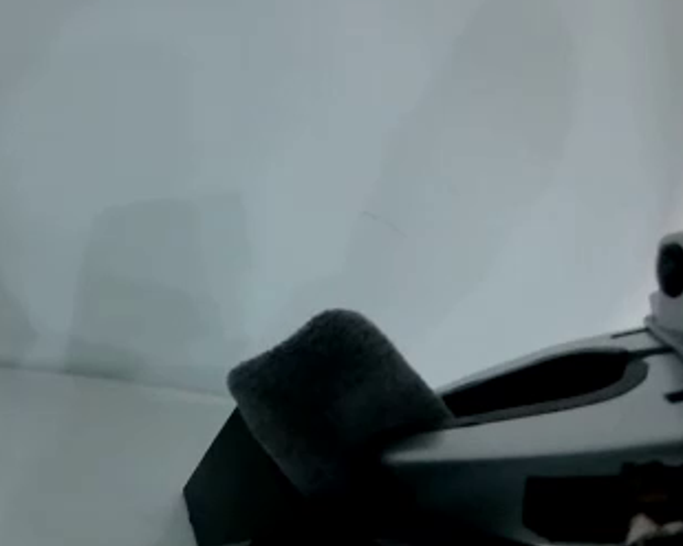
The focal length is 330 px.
> Estimate the distance between the camera and the spot at x=150, y=130. No need to be exact.
about 15 cm
> Tell me the distance from the camera to the spot at x=532, y=285. No need to be exact.
about 44 cm
> How far is the spot at x=56, y=232 from me, looking through this camera? No need to be exact.
about 14 cm
> Is the spot at x=177, y=203 less than 10 cm from the camera? Answer yes or no.
no
> The spot at x=406, y=415 is how far from the camera? No need to be exact.
about 10 cm
> I want to know how far the spot at x=87, y=503 is from the camera. No need to be exact.
about 12 cm
> Quick check: how far is the spot at x=150, y=130 from the spot at x=177, y=203? No need to be exact.
about 4 cm
